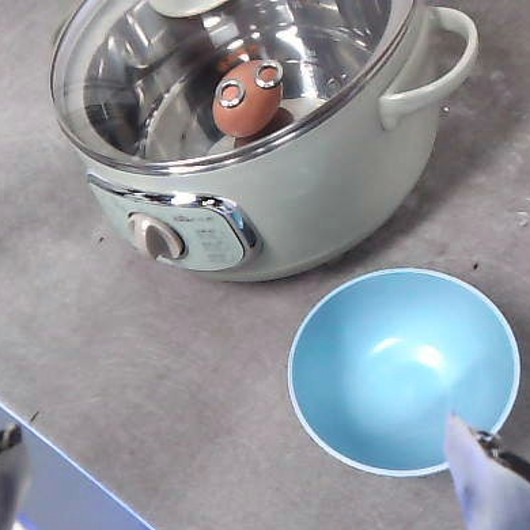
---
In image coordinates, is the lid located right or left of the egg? left
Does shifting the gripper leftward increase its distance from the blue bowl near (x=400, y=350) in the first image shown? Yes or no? yes
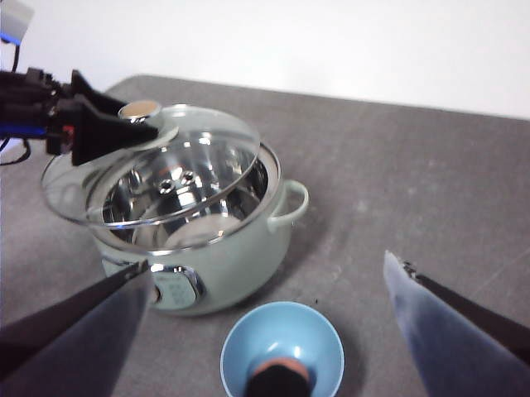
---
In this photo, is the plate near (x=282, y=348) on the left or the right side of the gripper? right
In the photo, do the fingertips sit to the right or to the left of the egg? left
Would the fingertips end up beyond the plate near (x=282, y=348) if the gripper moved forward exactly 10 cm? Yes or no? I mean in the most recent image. no
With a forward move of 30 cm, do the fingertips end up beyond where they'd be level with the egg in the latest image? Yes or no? yes
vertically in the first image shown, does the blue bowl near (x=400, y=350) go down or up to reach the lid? up
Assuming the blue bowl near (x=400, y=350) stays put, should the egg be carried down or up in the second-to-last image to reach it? down
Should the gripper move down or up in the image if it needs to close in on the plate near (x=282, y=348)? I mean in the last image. down
